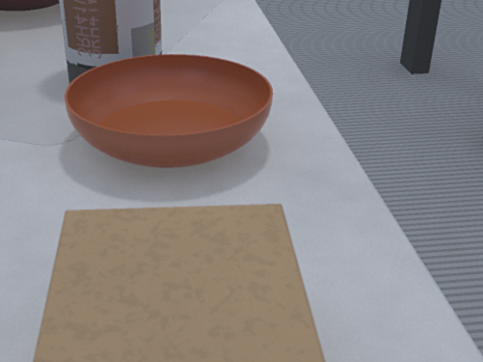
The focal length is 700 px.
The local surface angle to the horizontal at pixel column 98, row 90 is 64 deg.
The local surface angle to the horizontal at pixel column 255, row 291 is 0 deg.
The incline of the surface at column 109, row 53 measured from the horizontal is 90 deg.
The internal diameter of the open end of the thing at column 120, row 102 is 8.3 cm.
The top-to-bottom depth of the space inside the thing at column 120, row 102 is 1.8 cm.
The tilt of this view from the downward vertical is 60 deg.
